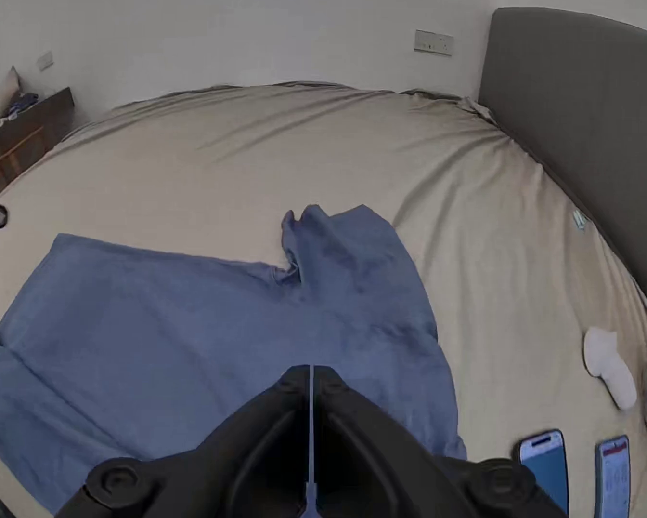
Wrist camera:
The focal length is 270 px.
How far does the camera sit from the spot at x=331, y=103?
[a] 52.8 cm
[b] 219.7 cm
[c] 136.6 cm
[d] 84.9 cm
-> [d]
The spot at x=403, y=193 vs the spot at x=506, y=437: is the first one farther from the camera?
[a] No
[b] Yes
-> [b]
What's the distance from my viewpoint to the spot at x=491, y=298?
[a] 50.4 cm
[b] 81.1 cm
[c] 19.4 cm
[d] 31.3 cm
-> [d]
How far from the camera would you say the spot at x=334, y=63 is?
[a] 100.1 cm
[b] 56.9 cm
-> [a]
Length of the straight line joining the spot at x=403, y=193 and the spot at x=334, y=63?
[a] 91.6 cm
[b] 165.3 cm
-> [a]
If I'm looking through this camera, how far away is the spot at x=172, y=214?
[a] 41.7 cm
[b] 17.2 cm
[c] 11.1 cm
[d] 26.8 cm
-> [a]
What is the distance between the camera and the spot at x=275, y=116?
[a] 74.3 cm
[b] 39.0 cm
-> [a]
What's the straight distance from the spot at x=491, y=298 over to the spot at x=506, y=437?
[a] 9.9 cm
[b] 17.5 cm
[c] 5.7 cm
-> [b]
